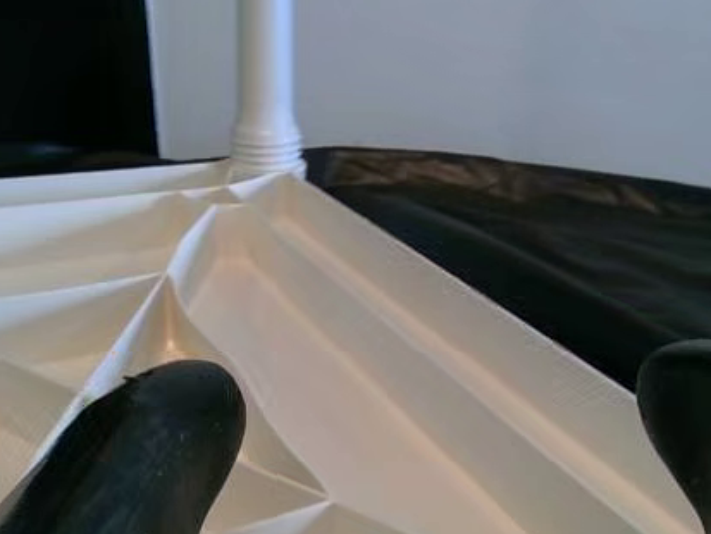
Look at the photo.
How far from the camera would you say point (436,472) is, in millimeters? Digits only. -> 242
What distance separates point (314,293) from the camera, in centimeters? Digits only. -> 35.2
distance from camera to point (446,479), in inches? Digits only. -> 9.4
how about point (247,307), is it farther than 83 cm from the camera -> No.
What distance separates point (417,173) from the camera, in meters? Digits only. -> 0.577
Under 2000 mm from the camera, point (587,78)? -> Yes.
